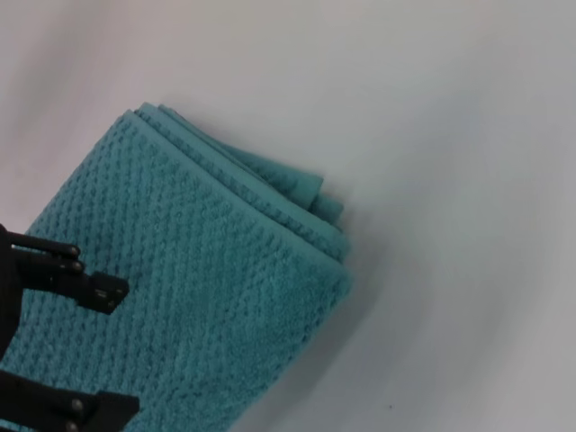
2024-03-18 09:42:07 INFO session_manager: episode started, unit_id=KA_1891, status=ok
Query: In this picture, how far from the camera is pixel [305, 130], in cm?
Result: 31 centimeters
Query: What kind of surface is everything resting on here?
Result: A plain, smooth, whitish-grey surface
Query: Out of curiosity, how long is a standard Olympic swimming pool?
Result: A standard Olympic swimming pool is 50 metres long.
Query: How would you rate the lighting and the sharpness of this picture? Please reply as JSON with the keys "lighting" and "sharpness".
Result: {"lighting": "soft and somewhat dim, with faint shadows", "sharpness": "slightly blurry"}
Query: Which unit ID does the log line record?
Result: The unit ID recorded in the log line is KA_1891.
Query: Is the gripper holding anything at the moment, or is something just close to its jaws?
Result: The black jaws don't clearly hold anything, but they are over or beside a folded teal cloth.
